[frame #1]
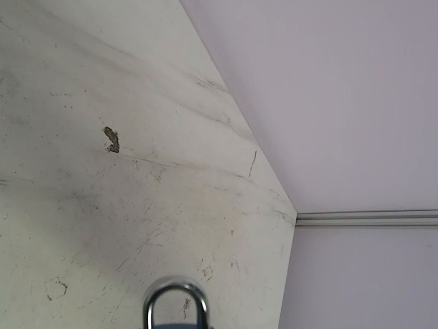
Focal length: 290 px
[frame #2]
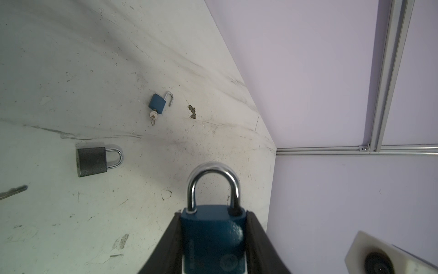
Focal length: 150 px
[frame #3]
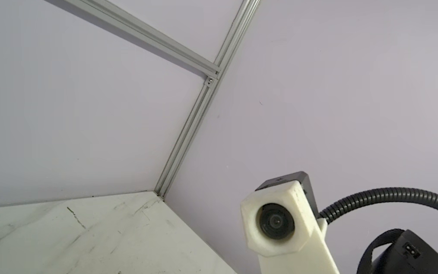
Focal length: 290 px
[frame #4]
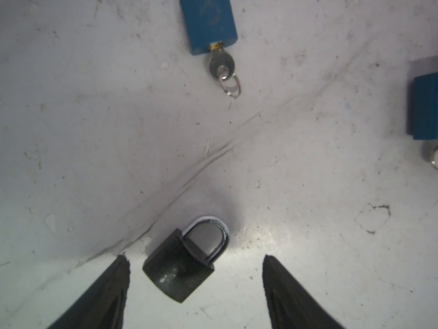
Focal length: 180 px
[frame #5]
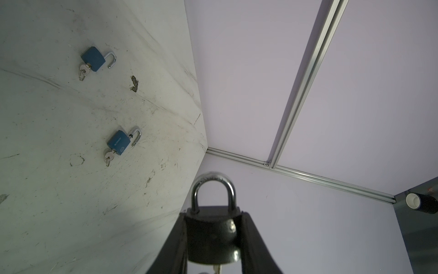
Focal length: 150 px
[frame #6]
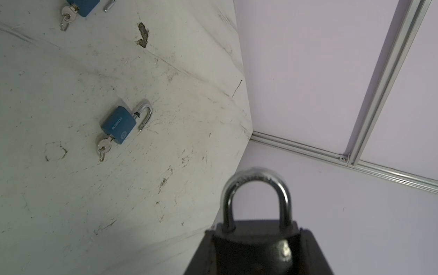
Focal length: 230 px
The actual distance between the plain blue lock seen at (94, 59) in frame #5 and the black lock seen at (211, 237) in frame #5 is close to 29 cm.
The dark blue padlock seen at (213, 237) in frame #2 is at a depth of 8 cm.
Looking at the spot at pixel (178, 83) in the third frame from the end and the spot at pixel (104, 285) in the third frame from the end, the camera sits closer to the spot at pixel (104, 285) in the third frame from the end.
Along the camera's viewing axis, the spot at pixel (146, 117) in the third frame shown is 78 cm out.
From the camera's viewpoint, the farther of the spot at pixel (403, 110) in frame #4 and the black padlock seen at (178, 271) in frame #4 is the spot at pixel (403, 110) in frame #4.
